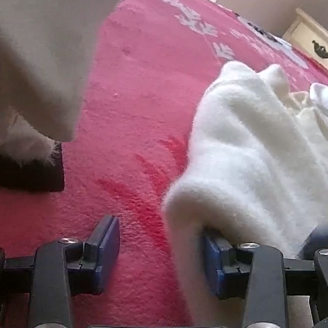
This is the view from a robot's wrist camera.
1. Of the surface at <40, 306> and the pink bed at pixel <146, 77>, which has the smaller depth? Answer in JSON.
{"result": "surface at <40, 306>"}
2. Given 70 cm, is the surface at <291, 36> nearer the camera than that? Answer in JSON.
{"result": false}
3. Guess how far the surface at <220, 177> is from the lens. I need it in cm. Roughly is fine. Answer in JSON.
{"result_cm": 17}
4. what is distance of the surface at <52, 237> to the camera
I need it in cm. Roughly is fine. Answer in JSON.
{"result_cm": 14}
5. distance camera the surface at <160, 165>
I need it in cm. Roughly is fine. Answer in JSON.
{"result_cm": 22}
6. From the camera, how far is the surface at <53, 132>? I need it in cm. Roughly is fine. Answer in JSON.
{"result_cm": 10}
